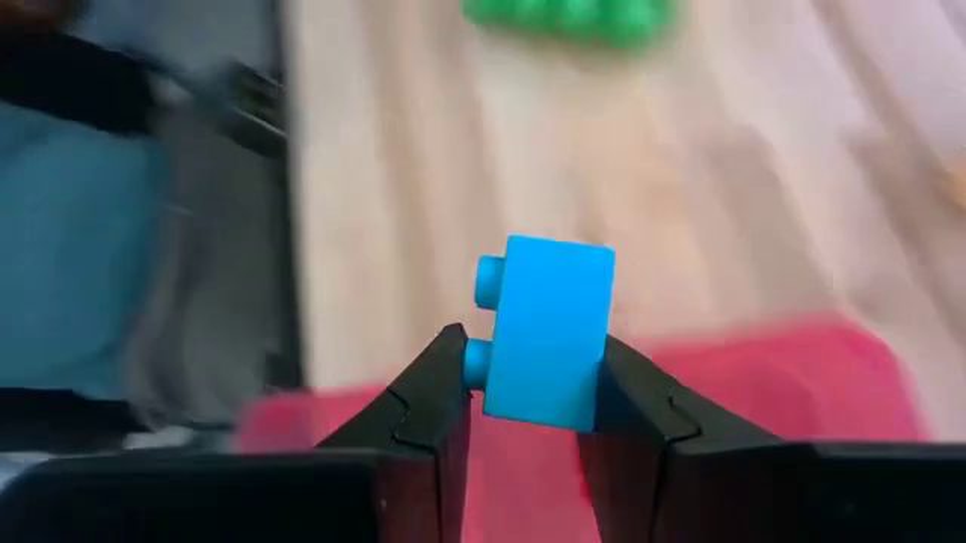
Hey, how wide's the small blue brick near <547, 332> (cm)? Return JSON. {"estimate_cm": 2.1}
Longest side of the small blue brick near <547, 332> — how long (cm)? Return JSON. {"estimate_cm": 3.4}
